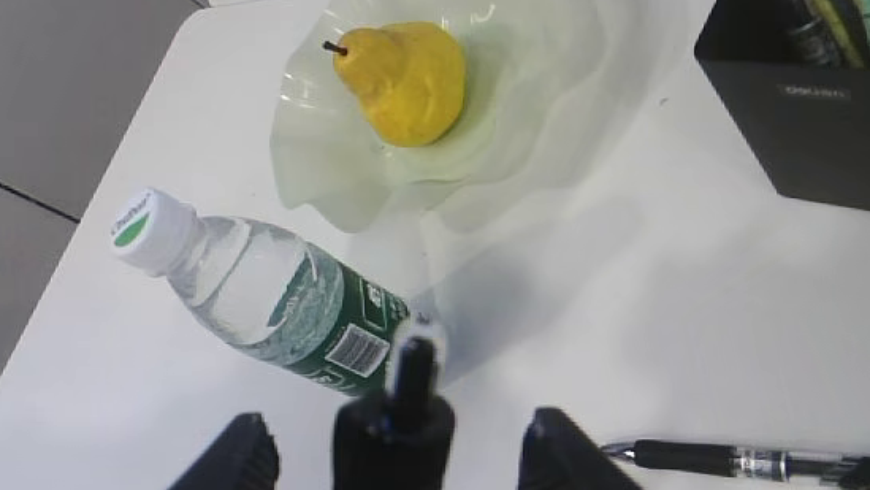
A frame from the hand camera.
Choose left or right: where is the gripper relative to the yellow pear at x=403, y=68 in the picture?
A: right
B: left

B

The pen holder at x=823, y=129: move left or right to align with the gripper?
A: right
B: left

B

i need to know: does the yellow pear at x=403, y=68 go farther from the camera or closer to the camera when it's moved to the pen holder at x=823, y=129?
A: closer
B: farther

A

